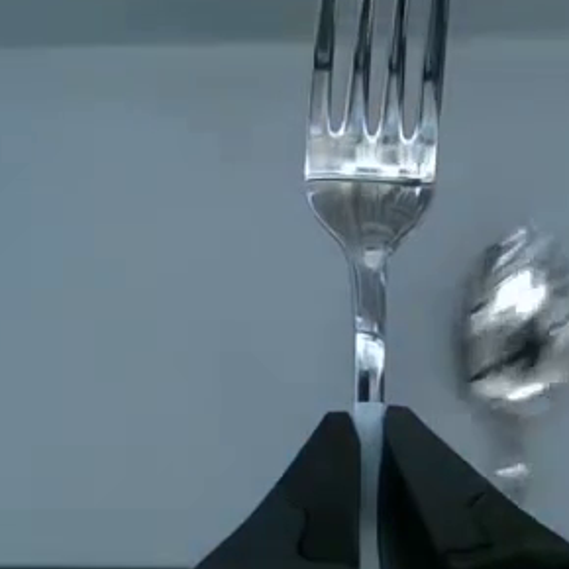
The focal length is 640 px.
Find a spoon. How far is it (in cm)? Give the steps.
Pixel: (524, 320)
Edge pixels: (498, 415), (545, 237)
Apparent size = sqrt((545 - 498)^2 + (415 - 237)^2) = 184 px
True size ≈ 5.7 cm
Depth = focal length * true size / apparent size = 640 * 5.7 / 184 = 19.8 cm
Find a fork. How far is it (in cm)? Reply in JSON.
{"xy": [367, 159], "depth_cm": 11.2}
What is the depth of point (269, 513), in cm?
6.9
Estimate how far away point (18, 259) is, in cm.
21.0
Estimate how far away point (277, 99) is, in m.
0.212
